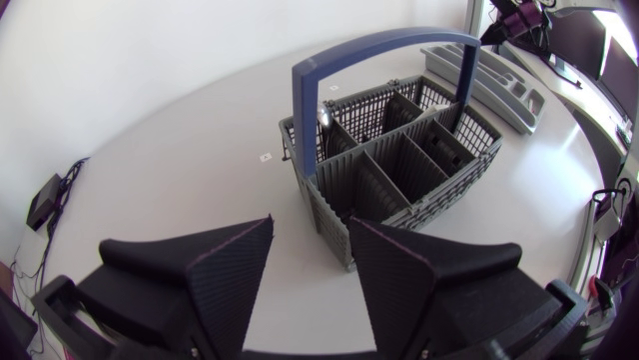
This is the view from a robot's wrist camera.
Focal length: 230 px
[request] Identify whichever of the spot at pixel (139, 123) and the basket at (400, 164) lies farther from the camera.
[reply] Probably the spot at pixel (139, 123).
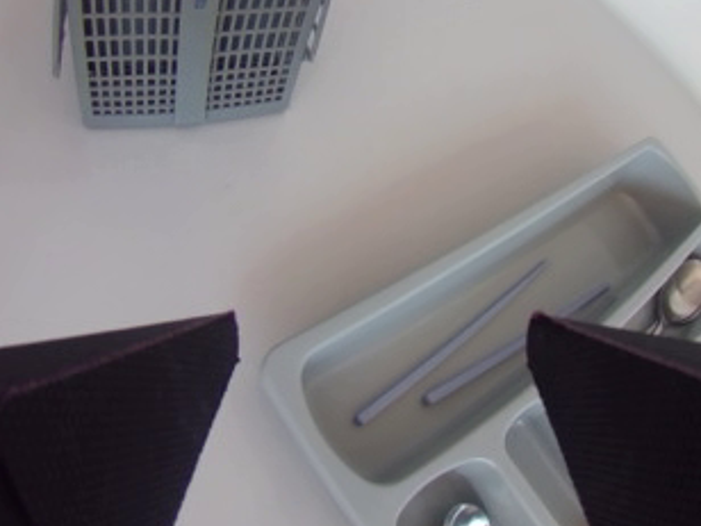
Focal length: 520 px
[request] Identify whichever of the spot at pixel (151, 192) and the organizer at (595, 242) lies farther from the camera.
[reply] Probably the organizer at (595, 242).
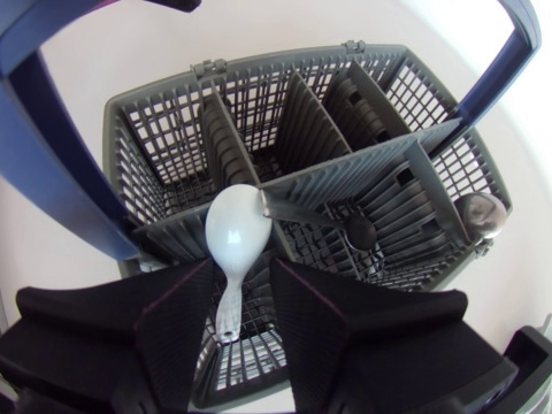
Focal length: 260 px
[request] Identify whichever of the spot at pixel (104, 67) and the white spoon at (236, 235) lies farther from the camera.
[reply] Probably the spot at pixel (104, 67).
